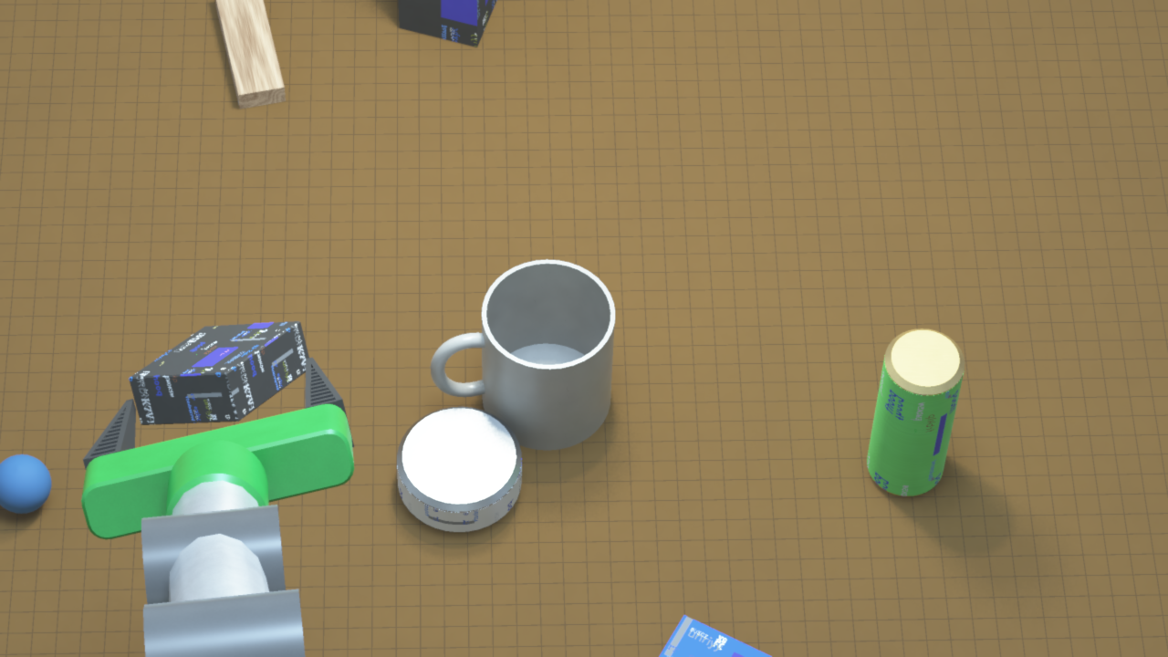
distance camera the mug at (541, 332)
Looks like 7.6 ft.
What's the distance to the box at (220, 373) from the camera position?
About 6.0 ft.
is the spot at pixel (714, 582) closer than 10 ft to the camera
(Y/N)
Y.
